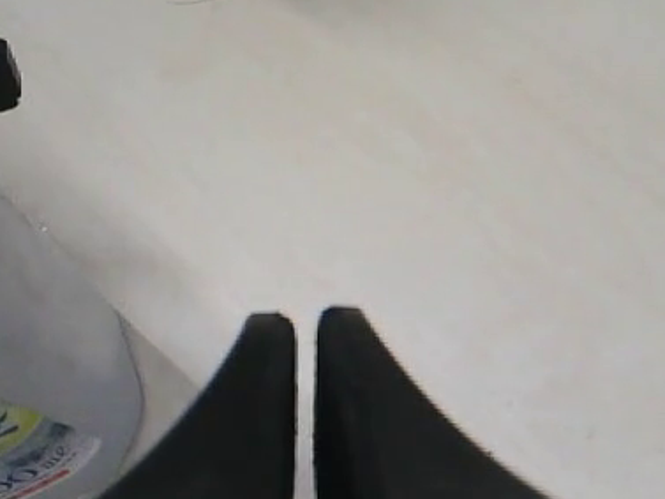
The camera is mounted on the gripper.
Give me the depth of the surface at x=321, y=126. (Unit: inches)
10.9 in
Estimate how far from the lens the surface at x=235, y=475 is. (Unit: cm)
7.6 cm
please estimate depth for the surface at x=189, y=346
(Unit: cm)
25.1 cm
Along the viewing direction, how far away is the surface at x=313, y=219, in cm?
26.3 cm
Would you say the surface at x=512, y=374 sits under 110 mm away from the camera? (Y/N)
N
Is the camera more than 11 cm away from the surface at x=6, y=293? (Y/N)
Y
